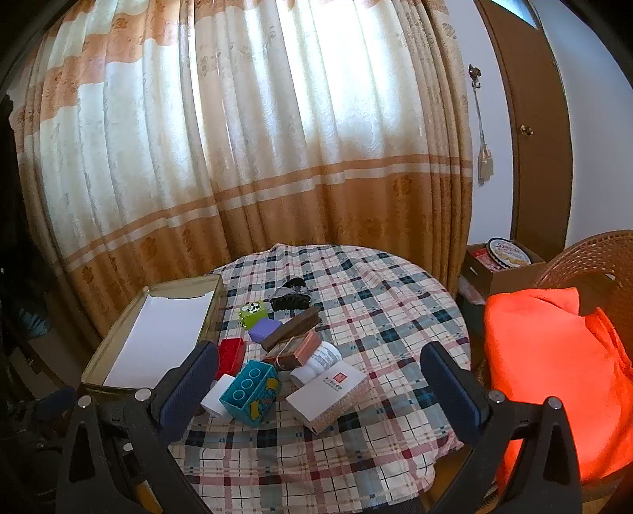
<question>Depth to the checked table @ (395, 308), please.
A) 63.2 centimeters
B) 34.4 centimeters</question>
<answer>B)</answer>
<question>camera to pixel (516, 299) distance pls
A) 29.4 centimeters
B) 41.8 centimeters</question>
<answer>B)</answer>
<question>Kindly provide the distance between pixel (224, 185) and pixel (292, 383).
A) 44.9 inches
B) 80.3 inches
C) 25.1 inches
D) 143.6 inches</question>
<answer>C)</answer>
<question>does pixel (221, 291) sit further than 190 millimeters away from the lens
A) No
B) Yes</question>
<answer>B)</answer>
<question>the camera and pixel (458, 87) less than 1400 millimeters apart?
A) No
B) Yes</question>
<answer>B)</answer>
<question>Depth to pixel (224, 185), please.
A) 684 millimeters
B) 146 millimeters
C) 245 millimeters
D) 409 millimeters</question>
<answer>A)</answer>
